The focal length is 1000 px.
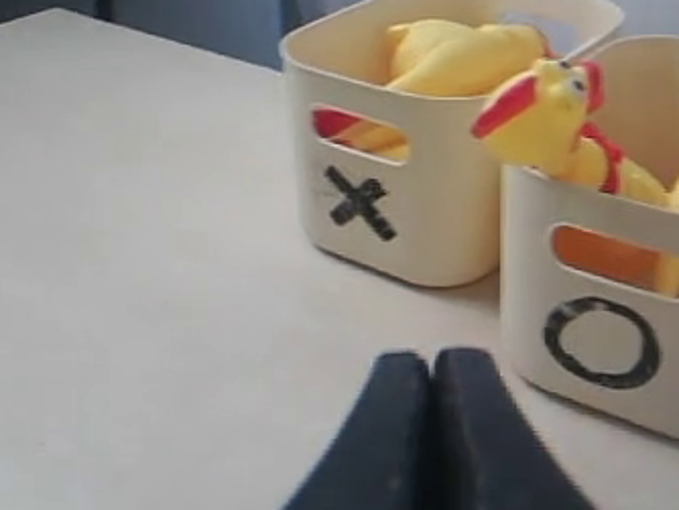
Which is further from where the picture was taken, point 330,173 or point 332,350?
point 330,173

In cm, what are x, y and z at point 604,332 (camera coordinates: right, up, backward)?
(14.1, -4.1, -52.8)

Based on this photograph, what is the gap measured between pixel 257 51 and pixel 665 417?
1040mm

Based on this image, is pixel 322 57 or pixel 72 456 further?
pixel 322 57

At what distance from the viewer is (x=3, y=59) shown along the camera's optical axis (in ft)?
3.46

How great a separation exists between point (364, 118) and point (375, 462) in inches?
21.30

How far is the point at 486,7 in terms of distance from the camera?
31.73 inches

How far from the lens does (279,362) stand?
0.61 metres

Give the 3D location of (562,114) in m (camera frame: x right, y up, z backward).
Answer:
(0.093, 0.058, -0.407)

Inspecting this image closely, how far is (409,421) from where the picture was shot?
9.9cm

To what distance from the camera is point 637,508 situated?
0.51 m

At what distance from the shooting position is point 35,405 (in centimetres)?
59.4

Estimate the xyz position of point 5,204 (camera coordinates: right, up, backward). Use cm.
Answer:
(-25.3, 4.1, -79.5)

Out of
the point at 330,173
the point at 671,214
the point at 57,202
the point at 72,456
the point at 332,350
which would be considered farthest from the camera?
the point at 57,202

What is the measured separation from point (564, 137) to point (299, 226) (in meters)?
0.35

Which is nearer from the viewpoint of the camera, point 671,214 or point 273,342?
point 671,214

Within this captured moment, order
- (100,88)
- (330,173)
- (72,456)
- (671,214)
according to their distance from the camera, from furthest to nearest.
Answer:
(100,88), (330,173), (72,456), (671,214)

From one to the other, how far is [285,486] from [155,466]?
2.79 inches

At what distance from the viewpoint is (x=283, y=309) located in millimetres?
661

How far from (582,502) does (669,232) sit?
412mm

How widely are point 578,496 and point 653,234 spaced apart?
41.7 centimetres

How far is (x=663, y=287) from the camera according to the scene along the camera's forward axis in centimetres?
50.6

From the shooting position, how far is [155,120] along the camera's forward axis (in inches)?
36.14
